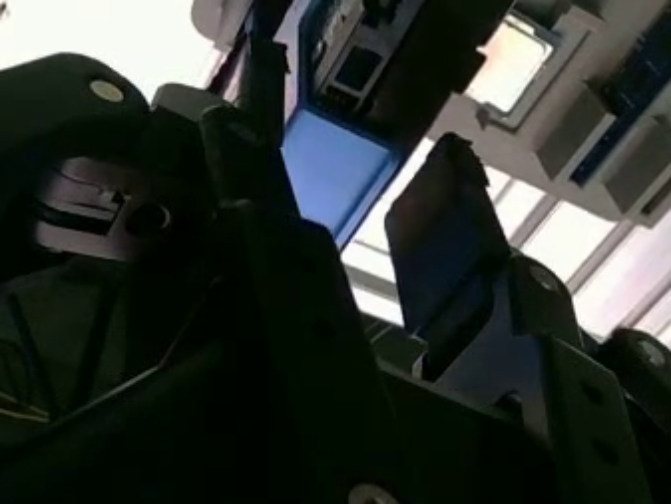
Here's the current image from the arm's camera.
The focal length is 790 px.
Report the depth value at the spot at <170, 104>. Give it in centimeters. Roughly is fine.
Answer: About 12 centimeters from the camera.
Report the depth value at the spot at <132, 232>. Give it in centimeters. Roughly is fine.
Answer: About 11 centimeters from the camera.
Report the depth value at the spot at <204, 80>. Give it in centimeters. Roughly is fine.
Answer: About 31 centimeters from the camera.
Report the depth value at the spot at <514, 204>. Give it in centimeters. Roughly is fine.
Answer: About 35 centimeters from the camera.
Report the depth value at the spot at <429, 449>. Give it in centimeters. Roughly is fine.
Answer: About 9 centimeters from the camera.
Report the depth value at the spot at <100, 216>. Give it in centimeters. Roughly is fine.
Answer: About 11 centimeters from the camera.
